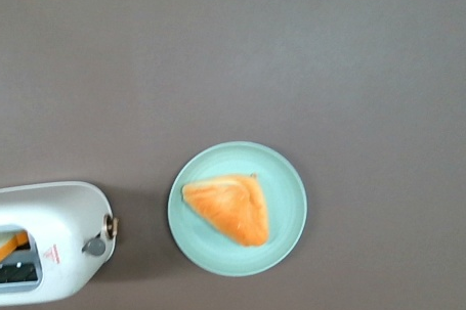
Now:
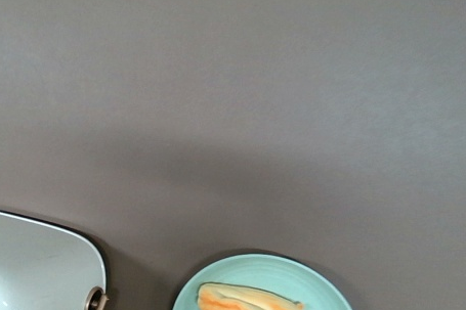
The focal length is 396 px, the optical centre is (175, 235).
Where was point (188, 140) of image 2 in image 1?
[142, 85]
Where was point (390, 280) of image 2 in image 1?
[306, 137]
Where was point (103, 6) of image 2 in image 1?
[50, 5]
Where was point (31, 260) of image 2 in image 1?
[58, 196]
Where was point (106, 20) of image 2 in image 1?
[54, 15]
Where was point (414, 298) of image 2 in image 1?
[324, 144]
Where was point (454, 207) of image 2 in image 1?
[327, 74]
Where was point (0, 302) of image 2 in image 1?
[53, 220]
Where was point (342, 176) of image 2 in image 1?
[253, 76]
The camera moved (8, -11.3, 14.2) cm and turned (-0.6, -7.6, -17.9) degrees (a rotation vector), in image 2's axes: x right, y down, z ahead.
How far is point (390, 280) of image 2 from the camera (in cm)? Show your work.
Match in image 1: (306, 137)
Lens distortion: small
Corrected for the turn = (306, 137) rotated by (0.6, 7.6, 17.9) degrees = (394, 183)
Disparity in y = 183 - 280 = -97 px
Pixels from centre = 183 - 235 = -52 px
Depth = (focal length * move down - pixels from centre * move ahead) / disparity = (396 * (-11.3) - (-52) * 14.2) / (-97) = (-4474.8 - (-738.4)) / (-97) = -3736.4 / (-97) = 38.5 cm
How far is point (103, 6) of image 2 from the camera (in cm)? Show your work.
Match in image 1: (50, 5)
Lens distortion: small
Corrected for the turn = (50, 5) rotated by (0.6, 7.6, 17.9) degrees = (180, -15)
Disparity in x = 180 - 103 = 77 px
Pixels from centre = 180 - 175 = 5 px
Depth = (focal length * move right - pixels from centre * move ahead) / disparity = (396 * 8 - 5 * 14.2) / 77 = (3168 - 71) / 77 = 3097 / 77 = 40.2 cm
